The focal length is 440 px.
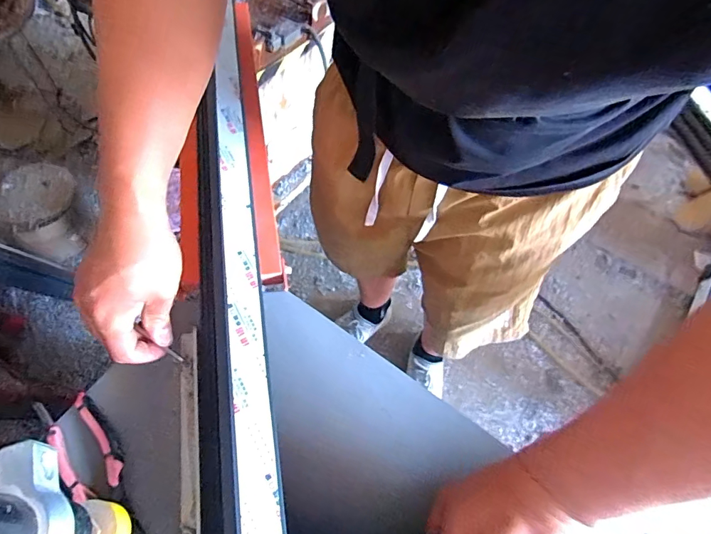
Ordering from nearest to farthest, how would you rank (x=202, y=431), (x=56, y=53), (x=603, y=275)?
(x=202, y=431) < (x=603, y=275) < (x=56, y=53)

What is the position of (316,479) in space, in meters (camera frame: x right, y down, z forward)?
(-0.039, 0.201, 0.412)

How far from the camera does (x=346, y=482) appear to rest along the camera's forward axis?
1.343 feet

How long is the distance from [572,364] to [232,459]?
1.25 meters

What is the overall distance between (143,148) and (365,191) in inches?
13.36

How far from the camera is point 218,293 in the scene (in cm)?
42.4

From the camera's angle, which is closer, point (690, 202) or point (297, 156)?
point (297, 156)

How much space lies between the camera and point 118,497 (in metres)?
0.38

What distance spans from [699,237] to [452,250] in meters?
1.40

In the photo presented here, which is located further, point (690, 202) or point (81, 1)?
point (690, 202)

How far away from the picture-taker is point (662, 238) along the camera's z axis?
5.327 ft

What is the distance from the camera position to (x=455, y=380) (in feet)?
4.25

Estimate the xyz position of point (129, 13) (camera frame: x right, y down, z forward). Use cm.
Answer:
(-17.6, -19.7, 31.9)

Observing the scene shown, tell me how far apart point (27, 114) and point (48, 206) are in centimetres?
69.5

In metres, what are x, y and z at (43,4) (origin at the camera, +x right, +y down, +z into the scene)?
(-1.426, -1.197, 1.837)

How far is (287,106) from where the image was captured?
3.708 feet

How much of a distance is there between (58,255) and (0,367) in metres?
0.40

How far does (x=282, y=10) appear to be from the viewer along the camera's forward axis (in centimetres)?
108.4

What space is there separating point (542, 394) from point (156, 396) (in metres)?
1.17

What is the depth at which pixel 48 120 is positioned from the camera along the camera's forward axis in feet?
5.27

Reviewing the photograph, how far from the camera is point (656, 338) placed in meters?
1.42

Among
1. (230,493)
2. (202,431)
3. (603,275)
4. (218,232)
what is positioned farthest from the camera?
(603,275)

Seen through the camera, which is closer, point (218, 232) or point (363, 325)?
point (218, 232)
